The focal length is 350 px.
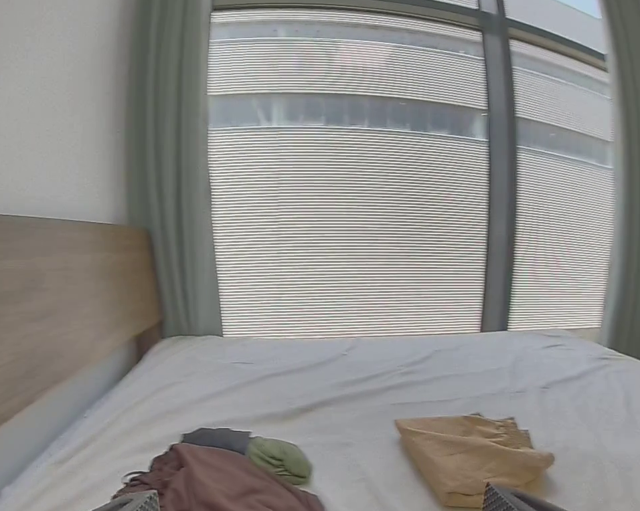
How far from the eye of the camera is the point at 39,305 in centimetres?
64.1

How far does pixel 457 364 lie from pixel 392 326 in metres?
0.567

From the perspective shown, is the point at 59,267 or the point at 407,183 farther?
the point at 407,183

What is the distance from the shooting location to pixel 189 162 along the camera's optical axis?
1335 millimetres

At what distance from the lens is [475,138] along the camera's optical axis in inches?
66.81

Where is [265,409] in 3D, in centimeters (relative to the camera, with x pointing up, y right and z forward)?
(-36.0, -13.0, 76.0)

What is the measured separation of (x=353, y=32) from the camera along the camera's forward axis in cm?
160.7

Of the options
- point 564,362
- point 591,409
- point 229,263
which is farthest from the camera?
point 229,263

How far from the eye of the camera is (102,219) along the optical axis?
1084 millimetres

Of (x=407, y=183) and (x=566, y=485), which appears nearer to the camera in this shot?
(x=566, y=485)

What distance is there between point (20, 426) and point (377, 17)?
2097mm

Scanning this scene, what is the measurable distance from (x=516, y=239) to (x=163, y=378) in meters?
1.650

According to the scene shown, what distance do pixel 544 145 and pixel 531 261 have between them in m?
0.611

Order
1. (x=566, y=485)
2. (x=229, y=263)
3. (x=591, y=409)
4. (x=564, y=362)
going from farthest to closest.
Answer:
(x=229, y=263) → (x=564, y=362) → (x=591, y=409) → (x=566, y=485)

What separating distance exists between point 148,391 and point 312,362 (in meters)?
0.531

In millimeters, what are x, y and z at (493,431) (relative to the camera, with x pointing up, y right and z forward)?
(-333, 348, 583)

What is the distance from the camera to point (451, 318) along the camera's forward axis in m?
1.692

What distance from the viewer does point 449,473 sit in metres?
0.468

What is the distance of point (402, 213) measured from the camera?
1648 millimetres

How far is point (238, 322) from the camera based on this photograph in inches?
60.67

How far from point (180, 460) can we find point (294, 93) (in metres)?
1.565

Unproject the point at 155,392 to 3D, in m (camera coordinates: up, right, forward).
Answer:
(-0.352, -0.442, 0.820)

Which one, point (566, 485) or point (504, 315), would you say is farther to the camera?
point (504, 315)
